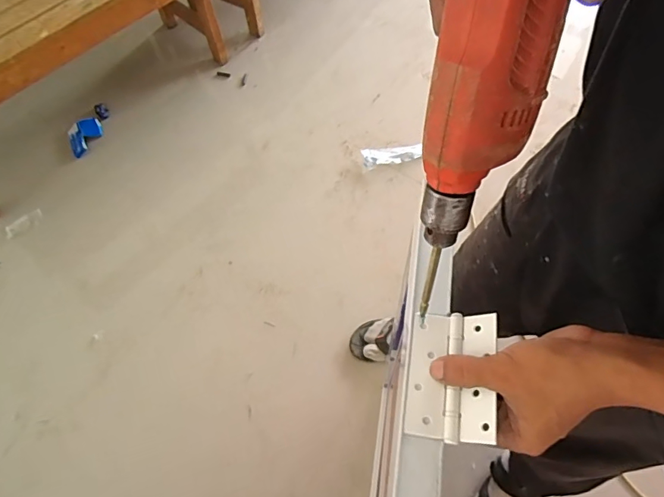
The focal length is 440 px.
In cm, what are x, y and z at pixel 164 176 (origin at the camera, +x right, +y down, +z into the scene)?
(-61.5, -26.5, 162.6)

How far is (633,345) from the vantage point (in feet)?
0.987

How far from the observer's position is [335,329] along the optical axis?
120.7 centimetres

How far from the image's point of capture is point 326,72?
171.7 centimetres

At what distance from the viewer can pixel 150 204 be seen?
1602mm

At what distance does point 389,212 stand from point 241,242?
1.518 ft

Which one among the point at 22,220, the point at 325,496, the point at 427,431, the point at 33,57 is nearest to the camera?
the point at 427,431

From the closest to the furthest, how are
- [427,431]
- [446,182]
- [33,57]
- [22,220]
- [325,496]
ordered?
[446,182] → [427,431] → [325,496] → [33,57] → [22,220]

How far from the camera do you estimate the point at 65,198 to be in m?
1.508

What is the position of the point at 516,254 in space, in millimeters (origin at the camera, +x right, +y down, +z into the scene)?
(231, 7, 555)

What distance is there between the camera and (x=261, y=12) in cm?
181.1

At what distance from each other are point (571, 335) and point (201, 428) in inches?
39.50

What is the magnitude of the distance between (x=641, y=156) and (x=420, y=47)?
1664 millimetres

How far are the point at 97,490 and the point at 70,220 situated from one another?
0.864 metres

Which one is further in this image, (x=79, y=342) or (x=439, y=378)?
(x=79, y=342)

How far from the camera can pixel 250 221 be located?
139.7cm

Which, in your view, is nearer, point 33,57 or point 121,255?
point 33,57

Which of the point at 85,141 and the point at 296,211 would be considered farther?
the point at 85,141

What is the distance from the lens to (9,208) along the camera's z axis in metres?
1.447

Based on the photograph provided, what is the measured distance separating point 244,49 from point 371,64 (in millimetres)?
522

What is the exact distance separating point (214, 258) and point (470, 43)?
46.98 inches

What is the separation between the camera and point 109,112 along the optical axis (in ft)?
5.336

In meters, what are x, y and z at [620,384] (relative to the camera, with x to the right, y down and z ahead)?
(0.186, 0.088, 0.286)
